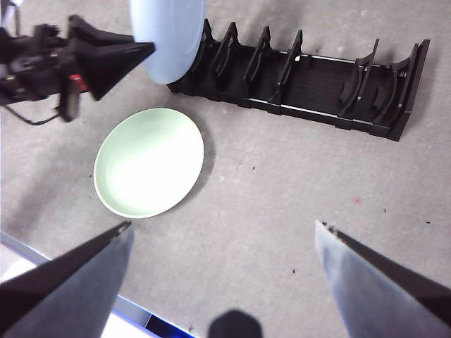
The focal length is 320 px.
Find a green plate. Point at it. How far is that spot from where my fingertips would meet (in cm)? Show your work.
Where the fingertips would meet: pixel (230, 229), depth ~ 13.4 cm
Green plate: pixel (149, 160), depth ~ 55.9 cm
Ahead = object depth - fingertip depth = 55.9 - 13.4 = 42.5 cm
Right of the fingertips ~ -14.3 cm
Down from the fingertips ~ -4.0 cm
Straight-line distance = sqrt(ahead**2 + right**2 + down**2) = sqrt(42.5**2 + (-14.3)**2 + (-4.0)**2) = 45.0 cm
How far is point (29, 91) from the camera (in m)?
0.37
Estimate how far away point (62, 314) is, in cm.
8.3
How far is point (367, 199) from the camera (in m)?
0.44
